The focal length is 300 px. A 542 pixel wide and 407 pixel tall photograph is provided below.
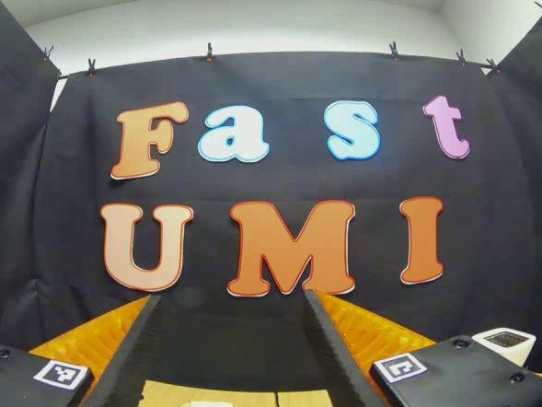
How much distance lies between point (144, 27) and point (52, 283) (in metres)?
2.319

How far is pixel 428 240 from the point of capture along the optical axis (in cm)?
76.2

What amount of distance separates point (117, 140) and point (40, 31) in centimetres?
267.5

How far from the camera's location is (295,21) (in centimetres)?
193.5

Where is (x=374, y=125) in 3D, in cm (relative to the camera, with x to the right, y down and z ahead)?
(33.5, -26.4, 86.5)

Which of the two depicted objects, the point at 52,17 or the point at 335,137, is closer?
the point at 335,137

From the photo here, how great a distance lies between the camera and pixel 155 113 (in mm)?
927

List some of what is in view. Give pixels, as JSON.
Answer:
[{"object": "white appliance", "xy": [505, 342]}]

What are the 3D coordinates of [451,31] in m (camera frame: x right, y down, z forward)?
(1.761, -1.615, 1.867)

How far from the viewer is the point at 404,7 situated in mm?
1957

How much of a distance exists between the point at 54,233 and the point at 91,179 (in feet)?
0.877

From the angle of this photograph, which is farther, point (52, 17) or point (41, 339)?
point (52, 17)

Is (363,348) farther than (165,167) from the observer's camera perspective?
No

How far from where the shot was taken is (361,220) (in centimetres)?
81.6

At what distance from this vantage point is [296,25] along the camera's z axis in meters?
1.932

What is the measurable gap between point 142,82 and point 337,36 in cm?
169.3

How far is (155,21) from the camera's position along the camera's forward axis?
1.885m

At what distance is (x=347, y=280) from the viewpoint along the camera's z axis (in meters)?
0.789
